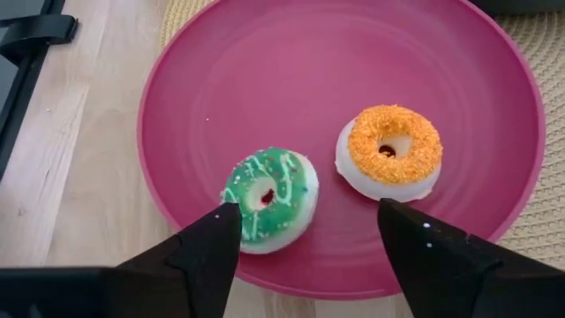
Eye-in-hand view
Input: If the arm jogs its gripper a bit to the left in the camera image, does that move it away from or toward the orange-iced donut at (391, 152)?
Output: away from
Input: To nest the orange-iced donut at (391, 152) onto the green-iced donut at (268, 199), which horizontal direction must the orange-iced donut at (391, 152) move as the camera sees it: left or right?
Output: left
